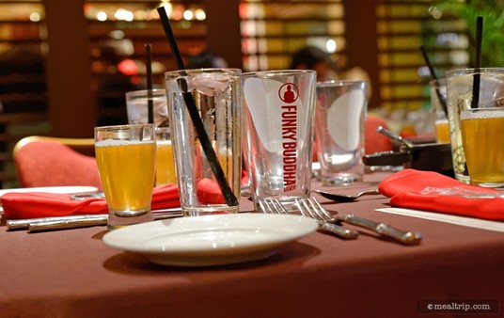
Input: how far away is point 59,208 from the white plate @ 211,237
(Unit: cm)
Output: Measured point to point, the white plate @ 211,237 and point 59,208 are 32.4 centimetres apart.
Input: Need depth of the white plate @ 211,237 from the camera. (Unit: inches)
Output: From the lens, the white plate @ 211,237 is about 35.1 inches away.
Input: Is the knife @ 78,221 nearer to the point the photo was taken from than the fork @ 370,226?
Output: No.
